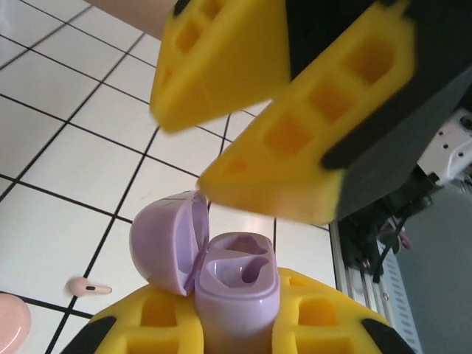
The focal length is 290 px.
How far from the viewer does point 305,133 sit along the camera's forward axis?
6.6cm

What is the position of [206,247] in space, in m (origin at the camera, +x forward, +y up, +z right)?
(0.086, -0.020, -0.008)

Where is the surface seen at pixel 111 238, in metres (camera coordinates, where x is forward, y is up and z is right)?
(0.298, -0.061, -0.126)

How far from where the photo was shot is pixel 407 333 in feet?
1.32

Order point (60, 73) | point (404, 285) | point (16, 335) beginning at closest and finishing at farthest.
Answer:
point (16, 335), point (60, 73), point (404, 285)

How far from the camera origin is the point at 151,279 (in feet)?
0.21

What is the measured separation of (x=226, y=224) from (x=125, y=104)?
0.23 metres

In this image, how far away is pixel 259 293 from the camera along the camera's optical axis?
60 millimetres

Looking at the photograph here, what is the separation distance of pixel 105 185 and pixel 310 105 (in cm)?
31.2

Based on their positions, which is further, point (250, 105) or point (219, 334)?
point (250, 105)

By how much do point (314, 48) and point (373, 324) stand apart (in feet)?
0.33

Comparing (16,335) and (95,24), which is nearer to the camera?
(16,335)

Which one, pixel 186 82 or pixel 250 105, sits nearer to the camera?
pixel 186 82

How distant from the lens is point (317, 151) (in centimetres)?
6.2

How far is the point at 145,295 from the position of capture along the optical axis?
0.07 meters

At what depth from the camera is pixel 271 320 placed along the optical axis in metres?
0.06

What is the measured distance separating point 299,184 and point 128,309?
0.155 ft

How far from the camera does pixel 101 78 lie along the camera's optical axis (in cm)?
43.0

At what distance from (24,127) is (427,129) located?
1.272 ft

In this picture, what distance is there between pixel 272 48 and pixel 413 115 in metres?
0.06

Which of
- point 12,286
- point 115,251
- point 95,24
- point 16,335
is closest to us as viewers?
point 16,335

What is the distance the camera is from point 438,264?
0.54 meters

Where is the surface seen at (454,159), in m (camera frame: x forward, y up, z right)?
(0.348, 0.024, 0.265)
